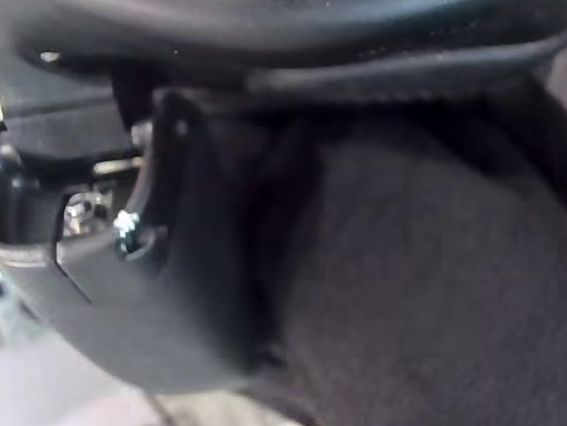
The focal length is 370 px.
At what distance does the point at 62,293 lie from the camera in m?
0.063

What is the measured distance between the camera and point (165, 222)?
0.060 m

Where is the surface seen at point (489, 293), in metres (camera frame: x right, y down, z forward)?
(0.037, 0.014, 0.071)

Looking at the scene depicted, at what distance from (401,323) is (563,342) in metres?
0.028

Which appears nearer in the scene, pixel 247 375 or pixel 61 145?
pixel 61 145

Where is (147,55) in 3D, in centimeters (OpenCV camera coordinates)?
(-2.0, -2.3, 5.1)

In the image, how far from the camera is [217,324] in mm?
77

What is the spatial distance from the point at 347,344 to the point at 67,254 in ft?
0.174

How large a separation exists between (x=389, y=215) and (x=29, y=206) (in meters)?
0.067

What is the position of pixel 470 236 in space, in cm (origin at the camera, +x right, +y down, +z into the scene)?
(3.5, 0.4, 7.2)

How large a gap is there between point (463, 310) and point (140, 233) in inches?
2.31

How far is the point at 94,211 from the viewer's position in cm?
6.0

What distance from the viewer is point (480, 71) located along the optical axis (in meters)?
0.063

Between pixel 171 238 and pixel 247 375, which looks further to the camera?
pixel 247 375

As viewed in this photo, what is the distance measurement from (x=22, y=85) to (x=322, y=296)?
0.214ft

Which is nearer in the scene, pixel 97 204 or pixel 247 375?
pixel 97 204

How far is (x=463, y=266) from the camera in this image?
0.234 ft

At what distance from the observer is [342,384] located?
0.243ft

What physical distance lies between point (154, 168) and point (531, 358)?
0.073 meters

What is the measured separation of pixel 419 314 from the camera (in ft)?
0.234

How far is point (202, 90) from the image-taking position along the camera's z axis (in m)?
0.063
